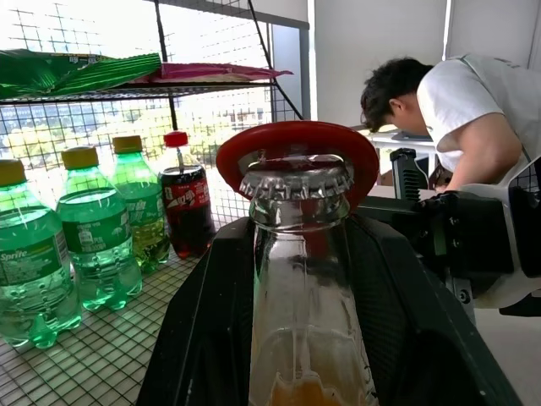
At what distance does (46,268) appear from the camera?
0.888ft

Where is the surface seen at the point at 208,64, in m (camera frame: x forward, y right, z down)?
(0.272, -0.051, -0.115)

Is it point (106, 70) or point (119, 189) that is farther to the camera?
point (119, 189)

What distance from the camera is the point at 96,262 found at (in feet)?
1.033

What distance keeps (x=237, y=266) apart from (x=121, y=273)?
301mm

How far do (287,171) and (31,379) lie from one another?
0.297 meters

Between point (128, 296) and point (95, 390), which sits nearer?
point (95, 390)

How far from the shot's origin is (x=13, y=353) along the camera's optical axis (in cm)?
28.5

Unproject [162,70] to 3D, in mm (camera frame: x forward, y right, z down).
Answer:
(239, -78, -97)

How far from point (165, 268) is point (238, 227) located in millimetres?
349

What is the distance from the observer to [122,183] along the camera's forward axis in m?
0.365

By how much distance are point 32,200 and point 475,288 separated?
0.322 meters

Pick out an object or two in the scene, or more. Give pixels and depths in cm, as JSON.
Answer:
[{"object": "crown cap", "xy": [296, 179], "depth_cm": 8.1}, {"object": "person", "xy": [448, 101], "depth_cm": 85.5}]

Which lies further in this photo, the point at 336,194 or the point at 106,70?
the point at 106,70

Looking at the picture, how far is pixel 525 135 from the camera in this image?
0.866m

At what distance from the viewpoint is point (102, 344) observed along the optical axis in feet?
0.946

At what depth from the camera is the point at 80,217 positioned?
29.9cm

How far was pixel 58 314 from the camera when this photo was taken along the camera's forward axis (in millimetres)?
292
